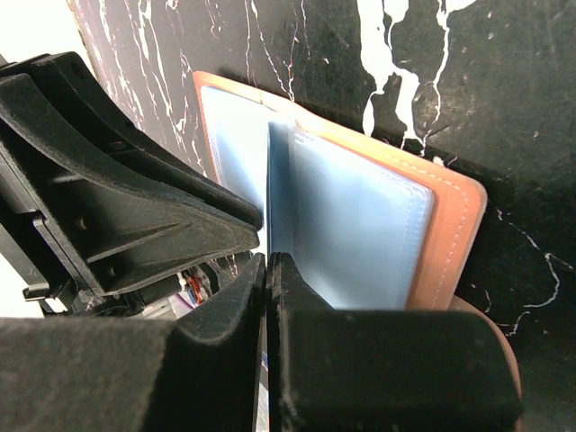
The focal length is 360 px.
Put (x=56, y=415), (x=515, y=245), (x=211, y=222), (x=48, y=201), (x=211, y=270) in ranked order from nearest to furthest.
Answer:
(x=56, y=415) → (x=515, y=245) → (x=48, y=201) → (x=211, y=222) → (x=211, y=270)

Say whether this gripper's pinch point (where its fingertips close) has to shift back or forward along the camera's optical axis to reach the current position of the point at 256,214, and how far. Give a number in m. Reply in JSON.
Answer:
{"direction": "forward", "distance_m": 0.032}

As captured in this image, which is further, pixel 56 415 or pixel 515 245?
pixel 515 245

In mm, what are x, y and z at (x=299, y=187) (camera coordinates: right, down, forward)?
(4, -13, 143)

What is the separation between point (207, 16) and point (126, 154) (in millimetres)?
76

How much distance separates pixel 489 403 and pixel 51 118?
15.8 centimetres

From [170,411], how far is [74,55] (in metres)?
0.18

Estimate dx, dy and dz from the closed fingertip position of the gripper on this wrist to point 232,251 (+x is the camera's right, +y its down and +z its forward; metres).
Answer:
(-0.020, -0.001, 0.029)

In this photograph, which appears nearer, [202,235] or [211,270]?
[202,235]

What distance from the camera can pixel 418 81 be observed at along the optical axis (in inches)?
3.65

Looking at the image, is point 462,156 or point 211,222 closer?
point 462,156

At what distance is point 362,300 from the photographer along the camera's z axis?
0.13 m

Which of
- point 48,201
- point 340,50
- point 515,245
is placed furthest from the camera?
point 48,201

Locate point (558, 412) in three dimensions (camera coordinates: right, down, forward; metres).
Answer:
(0.074, 0.053, 0.096)

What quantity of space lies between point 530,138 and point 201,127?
192 mm

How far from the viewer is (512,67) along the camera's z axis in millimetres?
74

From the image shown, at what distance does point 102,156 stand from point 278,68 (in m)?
0.08

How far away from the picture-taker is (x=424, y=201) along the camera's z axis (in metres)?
0.09

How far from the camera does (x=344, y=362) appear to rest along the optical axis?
3.1 centimetres

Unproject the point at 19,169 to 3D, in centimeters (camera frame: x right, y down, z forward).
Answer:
(-9.9, -1.8, 12.9)

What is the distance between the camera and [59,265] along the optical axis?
162mm

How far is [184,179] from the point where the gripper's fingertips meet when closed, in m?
0.06

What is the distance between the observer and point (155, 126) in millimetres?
316

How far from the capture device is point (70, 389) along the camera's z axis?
30 millimetres

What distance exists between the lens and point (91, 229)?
0.526ft

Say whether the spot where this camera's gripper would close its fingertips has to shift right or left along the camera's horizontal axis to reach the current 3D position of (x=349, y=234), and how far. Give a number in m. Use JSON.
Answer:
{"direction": "right", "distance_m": 0.030}

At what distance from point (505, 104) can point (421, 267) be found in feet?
0.16
